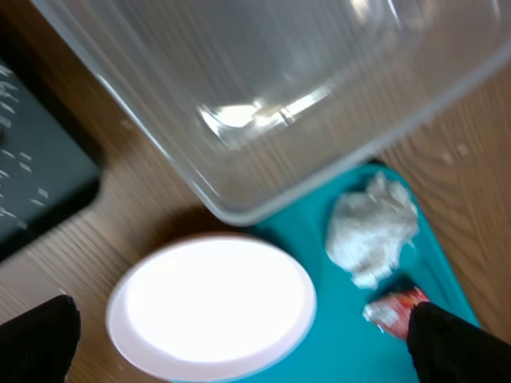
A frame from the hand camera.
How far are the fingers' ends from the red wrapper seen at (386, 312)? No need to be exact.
13 in.

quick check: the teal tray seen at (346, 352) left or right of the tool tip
Right.

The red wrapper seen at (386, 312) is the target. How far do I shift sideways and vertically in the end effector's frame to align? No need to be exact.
Right: 6 in / down: 8 in.

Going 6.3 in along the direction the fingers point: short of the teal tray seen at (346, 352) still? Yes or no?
Yes.

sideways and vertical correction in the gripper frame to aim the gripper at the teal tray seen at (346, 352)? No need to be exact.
Right: 5 in / down: 11 in.

